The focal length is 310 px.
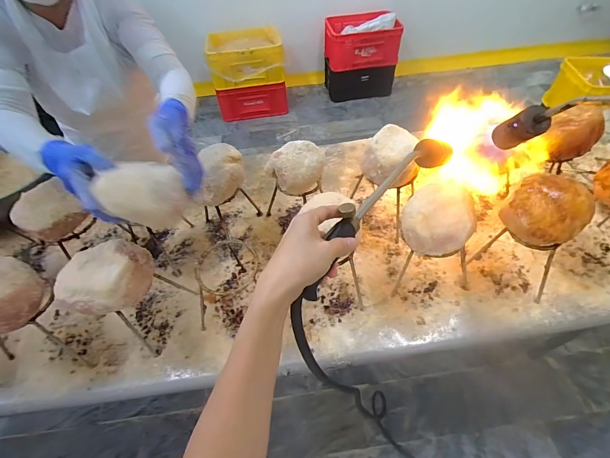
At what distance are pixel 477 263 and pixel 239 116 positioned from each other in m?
2.428

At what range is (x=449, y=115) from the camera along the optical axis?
0.798 metres

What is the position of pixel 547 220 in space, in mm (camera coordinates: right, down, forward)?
(400, -15, 518)

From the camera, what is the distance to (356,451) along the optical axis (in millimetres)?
1199

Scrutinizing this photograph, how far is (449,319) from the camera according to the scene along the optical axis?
2.107ft

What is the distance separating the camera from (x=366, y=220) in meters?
0.843

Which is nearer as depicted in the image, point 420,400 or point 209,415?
point 209,415

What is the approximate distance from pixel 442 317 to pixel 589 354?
1299 millimetres

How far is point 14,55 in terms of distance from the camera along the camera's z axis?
667 mm

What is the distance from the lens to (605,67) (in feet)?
6.497

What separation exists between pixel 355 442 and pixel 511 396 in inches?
24.55

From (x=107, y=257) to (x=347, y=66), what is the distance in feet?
8.572

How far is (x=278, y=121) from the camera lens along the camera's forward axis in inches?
106.96

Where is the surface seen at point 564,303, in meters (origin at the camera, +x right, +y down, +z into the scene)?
(0.540, 0.154, 0.653)

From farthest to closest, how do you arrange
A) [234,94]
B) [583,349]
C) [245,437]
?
[234,94] → [583,349] → [245,437]

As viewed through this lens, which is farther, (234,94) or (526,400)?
(234,94)

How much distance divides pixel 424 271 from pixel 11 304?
0.775 meters

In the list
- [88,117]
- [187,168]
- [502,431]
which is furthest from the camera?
[502,431]

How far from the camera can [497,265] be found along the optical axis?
699mm

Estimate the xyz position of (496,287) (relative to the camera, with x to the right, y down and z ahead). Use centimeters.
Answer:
(40.9, 12.4, 67.1)

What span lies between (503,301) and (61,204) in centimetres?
96.4

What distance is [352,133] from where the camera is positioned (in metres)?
2.630

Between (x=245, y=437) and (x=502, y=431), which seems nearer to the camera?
(x=245, y=437)
